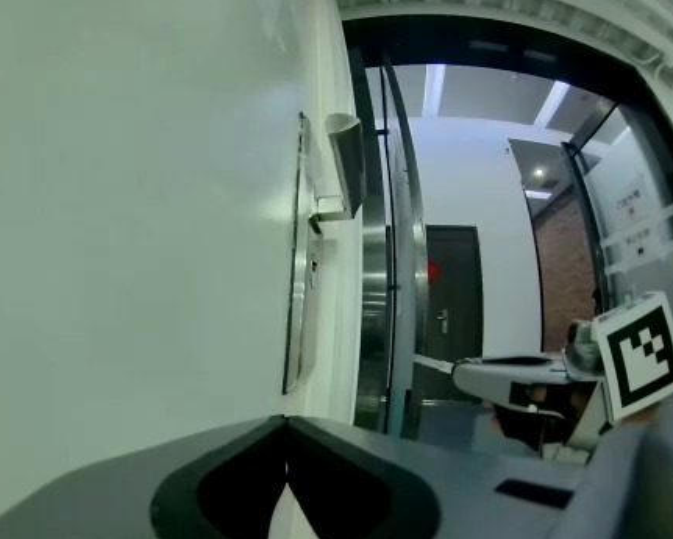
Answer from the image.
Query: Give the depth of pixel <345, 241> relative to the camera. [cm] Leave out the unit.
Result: 35.0
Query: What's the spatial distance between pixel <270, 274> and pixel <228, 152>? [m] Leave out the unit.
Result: 0.097
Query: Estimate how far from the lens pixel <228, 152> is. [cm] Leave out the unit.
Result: 13.0
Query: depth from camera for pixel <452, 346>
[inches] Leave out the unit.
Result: 114.7
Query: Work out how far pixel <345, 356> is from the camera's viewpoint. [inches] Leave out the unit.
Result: 12.8
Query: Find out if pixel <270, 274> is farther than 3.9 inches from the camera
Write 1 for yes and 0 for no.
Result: 1
